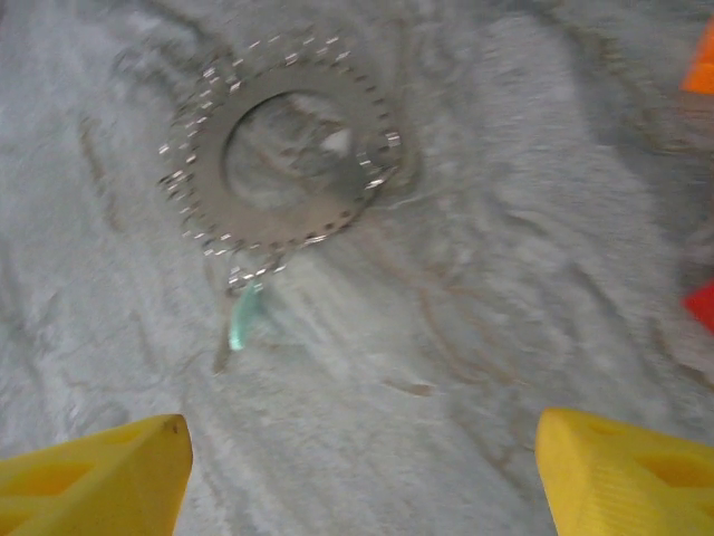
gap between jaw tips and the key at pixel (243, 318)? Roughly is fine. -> 0.17m.
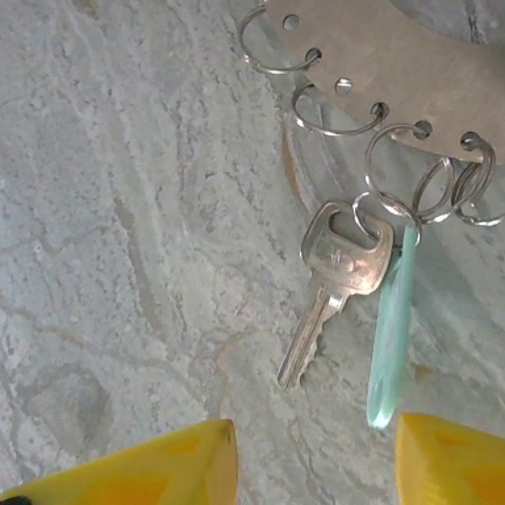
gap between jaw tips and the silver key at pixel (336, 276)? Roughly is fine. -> 0.05m.
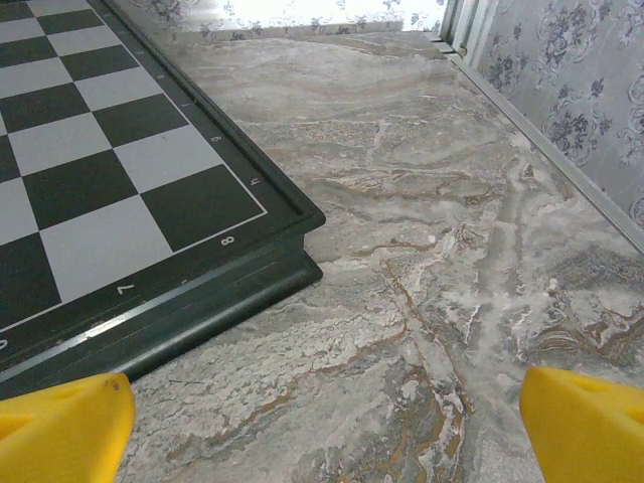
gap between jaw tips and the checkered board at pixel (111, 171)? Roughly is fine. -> 0.15m.
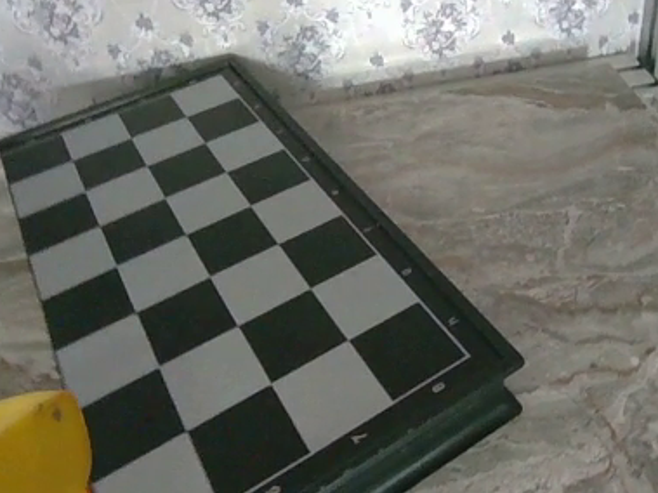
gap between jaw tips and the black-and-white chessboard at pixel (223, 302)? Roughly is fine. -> 0.27m.
